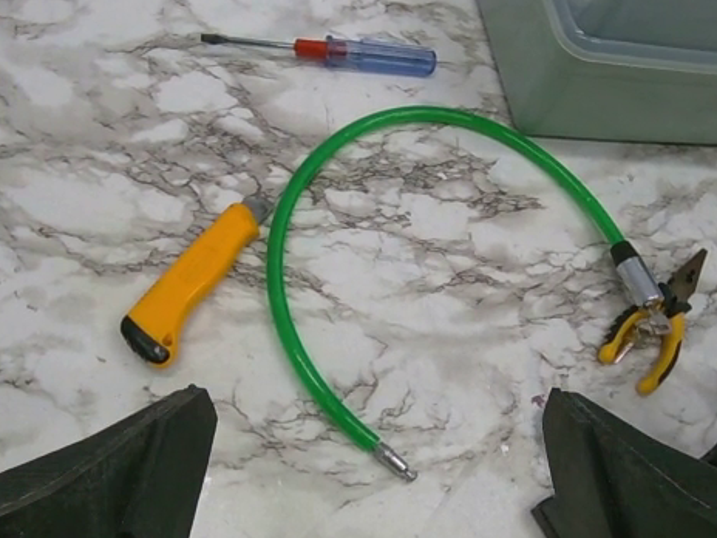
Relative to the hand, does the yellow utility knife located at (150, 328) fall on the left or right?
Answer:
left
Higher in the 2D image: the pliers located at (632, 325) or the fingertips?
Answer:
the pliers located at (632, 325)
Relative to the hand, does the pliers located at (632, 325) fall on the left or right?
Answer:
right
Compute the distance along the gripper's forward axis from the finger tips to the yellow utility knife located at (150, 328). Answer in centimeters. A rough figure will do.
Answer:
15 centimeters
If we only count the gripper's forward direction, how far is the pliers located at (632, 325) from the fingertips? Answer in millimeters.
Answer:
226 millimeters
